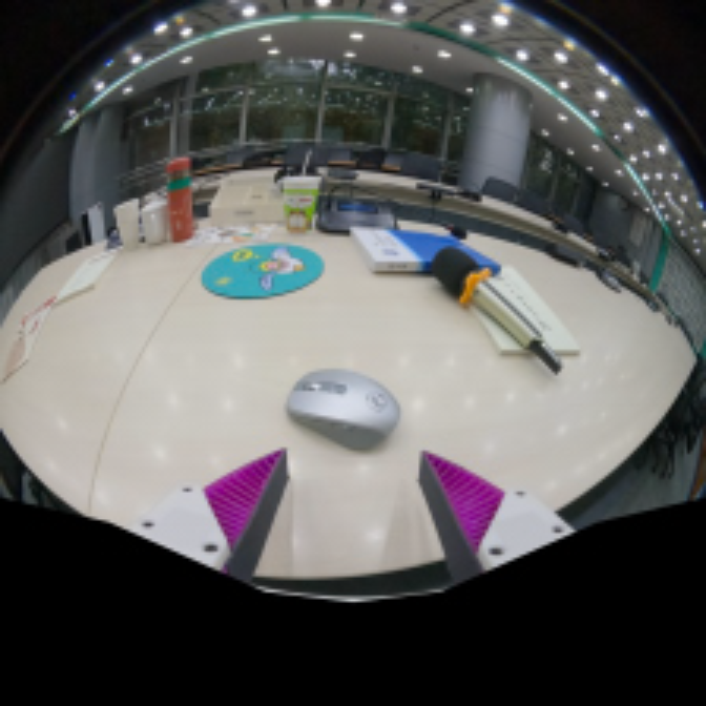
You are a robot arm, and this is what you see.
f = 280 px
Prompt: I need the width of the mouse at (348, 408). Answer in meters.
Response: 0.057

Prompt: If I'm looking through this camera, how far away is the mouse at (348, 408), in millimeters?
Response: 218

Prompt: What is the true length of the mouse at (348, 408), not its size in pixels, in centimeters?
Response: 9.4

